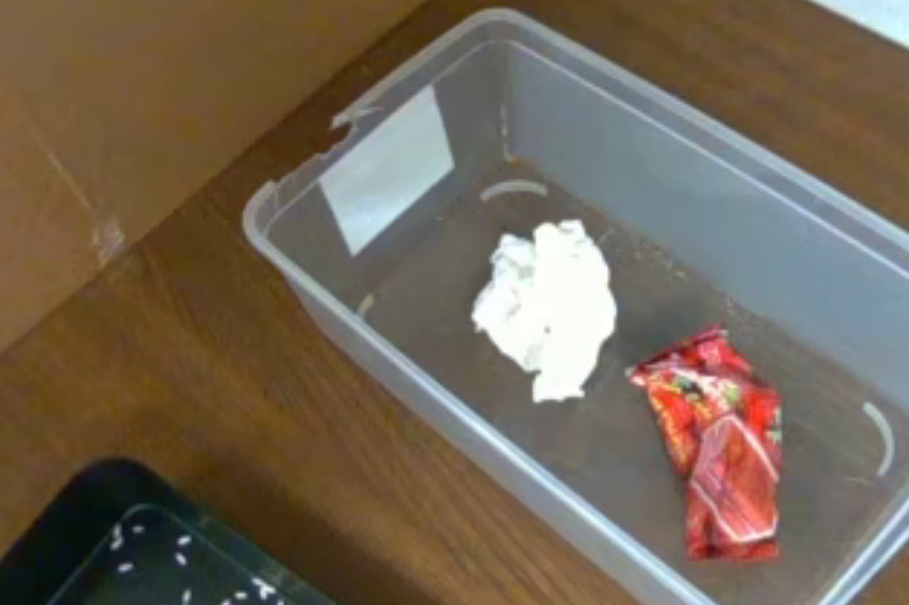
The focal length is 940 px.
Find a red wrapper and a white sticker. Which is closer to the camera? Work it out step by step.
Red wrapper: pixel (713, 400), depth ≈ 45.0 cm
White sticker: pixel (400, 163), depth ≈ 50.2 cm
Depths: 45.0 < 50.2
Answer: red wrapper
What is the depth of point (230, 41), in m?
0.533
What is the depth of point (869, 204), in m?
0.534
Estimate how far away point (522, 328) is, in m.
0.488
